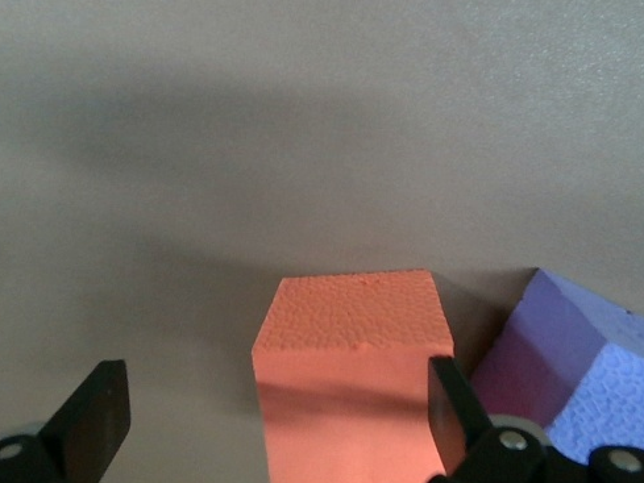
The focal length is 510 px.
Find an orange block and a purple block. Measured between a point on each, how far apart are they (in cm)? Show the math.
Orange block: pixel (345, 344), depth ≈ 15.1 cm
Purple block: pixel (580, 366), depth ≈ 14.6 cm
Gap in the image plane ≈ 6.8 cm
Depth gap = 15.1 - 14.6 = 0.5 cm
Straight-line distance = sqrt(gap in the image plane^2 + depth gap^2) = sqrt(6.8^2 + 0.5^2) = 6.8 cm
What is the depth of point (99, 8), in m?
0.193
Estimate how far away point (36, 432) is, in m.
0.114
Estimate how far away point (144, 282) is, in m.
0.213
